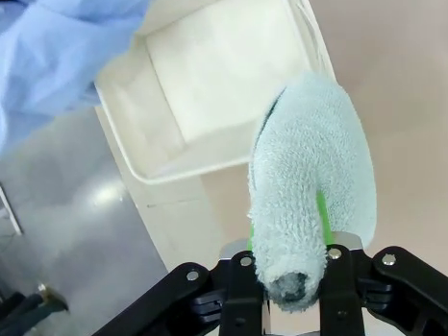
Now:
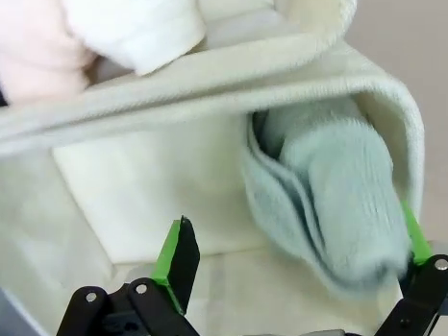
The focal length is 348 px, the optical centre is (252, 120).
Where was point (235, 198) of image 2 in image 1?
[262, 76]
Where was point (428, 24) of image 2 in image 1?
out of view
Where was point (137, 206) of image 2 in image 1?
[205, 90]
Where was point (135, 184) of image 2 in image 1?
[204, 74]
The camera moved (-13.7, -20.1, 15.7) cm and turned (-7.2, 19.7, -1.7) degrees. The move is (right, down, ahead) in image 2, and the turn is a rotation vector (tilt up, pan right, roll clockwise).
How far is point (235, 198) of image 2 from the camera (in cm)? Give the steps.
In image 1: (262, 76)
Lens distortion: small
With the camera's turn undone = (262, 76) rotated by (7.2, -19.7, 1.7) degrees = (139, 25)
Shift in y = 25 - 198 = -173 px
Pixels from centre = 25 - 120 = -95 px
Depth = (focal length × move down - pixels from centre × move ahead) / shift = (348 × (-20.1) - (-95) × 15.7) / (-173) = (-6994.8 - (-1491.5)) / (-173) = -5503.3 / (-173) = 31.8 cm
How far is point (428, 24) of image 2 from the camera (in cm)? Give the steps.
In image 1: out of view, so can't triangulate
Depth by eye ≈ 26.0 cm
